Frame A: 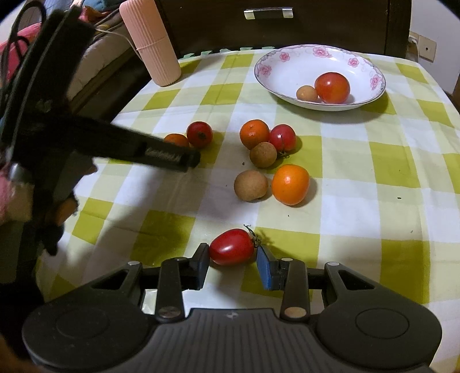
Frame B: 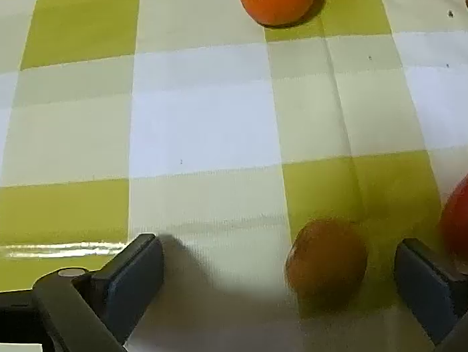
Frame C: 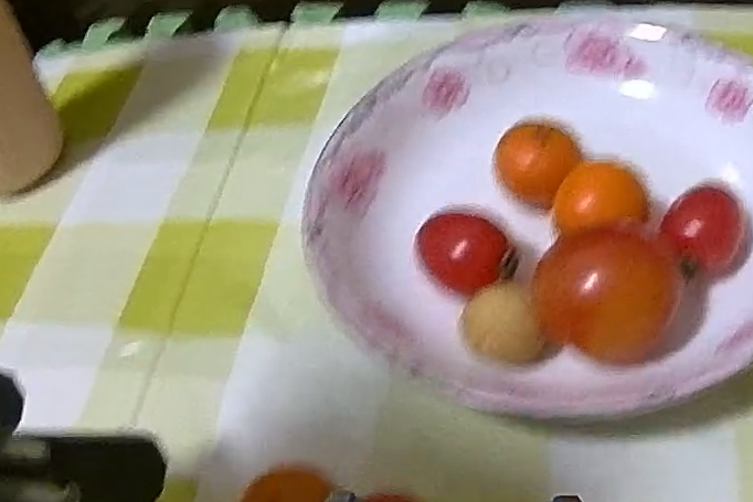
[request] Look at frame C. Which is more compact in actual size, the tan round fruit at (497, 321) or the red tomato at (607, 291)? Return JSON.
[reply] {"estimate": "tan round fruit"}
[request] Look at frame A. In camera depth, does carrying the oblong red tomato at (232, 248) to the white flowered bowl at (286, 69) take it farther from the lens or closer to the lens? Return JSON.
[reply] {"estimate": "farther"}
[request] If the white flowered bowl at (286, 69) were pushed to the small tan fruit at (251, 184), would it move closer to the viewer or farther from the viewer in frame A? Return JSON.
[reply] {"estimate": "closer"}
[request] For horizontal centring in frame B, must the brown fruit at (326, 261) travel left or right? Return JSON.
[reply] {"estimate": "left"}
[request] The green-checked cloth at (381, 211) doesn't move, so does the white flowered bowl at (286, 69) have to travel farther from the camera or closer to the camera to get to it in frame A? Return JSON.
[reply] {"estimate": "closer"}
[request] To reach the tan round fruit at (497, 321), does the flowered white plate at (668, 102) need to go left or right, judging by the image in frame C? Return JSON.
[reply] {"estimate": "left"}
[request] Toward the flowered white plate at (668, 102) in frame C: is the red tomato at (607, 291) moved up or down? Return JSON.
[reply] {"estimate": "up"}
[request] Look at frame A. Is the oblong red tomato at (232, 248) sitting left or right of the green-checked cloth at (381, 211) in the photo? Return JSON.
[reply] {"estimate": "left"}
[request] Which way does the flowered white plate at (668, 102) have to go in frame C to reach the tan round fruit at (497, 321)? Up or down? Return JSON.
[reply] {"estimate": "down"}
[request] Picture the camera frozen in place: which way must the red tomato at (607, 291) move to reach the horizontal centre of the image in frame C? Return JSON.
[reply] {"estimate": "left"}
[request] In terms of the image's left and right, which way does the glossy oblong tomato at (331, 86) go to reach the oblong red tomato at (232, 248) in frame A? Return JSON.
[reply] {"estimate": "left"}
